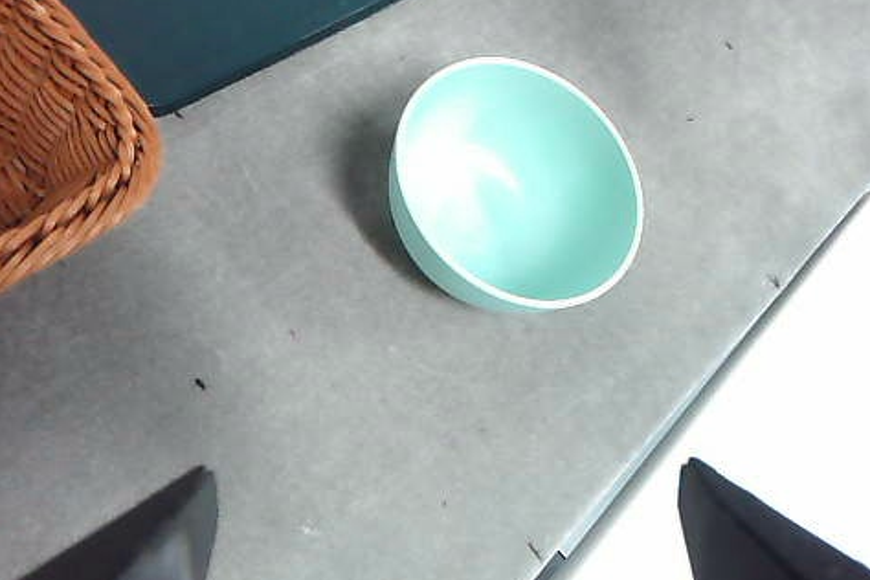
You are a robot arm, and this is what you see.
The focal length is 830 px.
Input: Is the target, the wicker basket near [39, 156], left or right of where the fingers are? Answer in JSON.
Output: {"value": "left"}
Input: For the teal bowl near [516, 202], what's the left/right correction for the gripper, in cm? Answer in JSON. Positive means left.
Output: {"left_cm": -3.2}
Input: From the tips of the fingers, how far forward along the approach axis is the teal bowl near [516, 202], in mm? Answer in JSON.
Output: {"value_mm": 308}
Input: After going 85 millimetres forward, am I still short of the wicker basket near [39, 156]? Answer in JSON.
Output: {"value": true}
